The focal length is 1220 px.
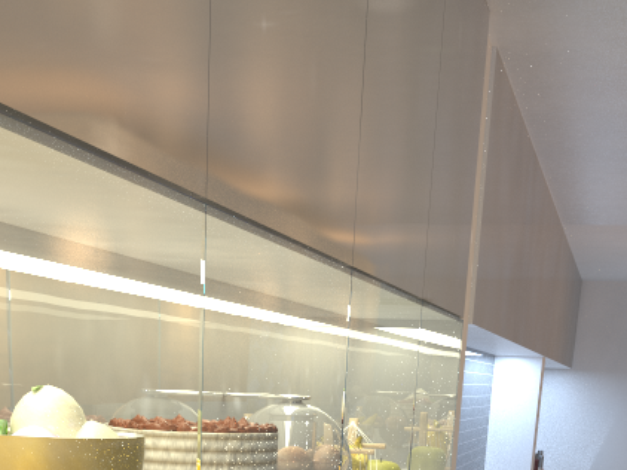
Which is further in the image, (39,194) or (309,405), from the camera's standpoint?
(309,405)

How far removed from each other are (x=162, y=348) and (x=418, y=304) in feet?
2.39

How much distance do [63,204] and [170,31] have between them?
0.14m

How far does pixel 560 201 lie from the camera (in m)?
3.19

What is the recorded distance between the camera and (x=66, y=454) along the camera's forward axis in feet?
1.57

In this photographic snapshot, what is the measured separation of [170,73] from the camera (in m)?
0.60

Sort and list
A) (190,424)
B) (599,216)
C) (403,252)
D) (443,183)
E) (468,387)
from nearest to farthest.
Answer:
(190,424), (403,252), (443,183), (468,387), (599,216)

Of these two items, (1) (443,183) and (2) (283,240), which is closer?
(2) (283,240)

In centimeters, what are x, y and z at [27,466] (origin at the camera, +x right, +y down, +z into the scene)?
(-10, 8, 45)

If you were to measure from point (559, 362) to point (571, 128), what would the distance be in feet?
6.58

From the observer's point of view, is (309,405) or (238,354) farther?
(309,405)

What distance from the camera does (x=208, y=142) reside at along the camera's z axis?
0.65 meters

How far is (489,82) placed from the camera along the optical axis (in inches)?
72.3

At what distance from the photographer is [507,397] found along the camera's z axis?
11.4 feet

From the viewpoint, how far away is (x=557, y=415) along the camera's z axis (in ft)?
17.4

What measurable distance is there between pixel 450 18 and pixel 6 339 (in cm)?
101

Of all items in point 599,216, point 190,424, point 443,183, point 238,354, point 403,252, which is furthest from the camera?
point 599,216

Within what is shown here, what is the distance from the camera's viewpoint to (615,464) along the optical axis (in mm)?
5232

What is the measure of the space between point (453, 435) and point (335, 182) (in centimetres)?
89

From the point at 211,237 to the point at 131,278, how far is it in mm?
111

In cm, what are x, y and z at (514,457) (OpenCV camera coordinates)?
(55, 56, 344)

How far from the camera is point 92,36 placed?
0.52 metres

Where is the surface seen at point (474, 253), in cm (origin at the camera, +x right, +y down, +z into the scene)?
(22, 3, 181)
